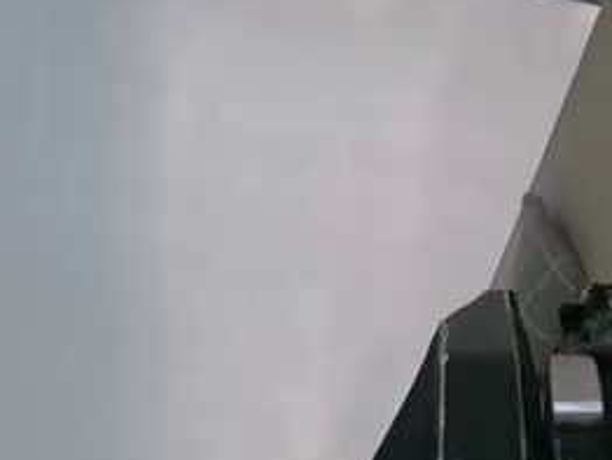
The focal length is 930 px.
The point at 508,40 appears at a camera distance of 88.1 cm.
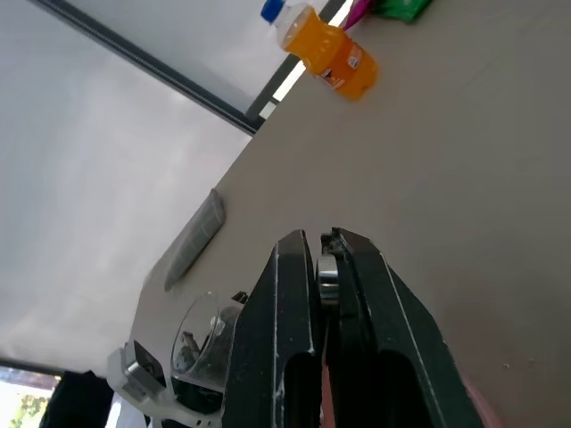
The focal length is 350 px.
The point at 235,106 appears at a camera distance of 91.9 cm.
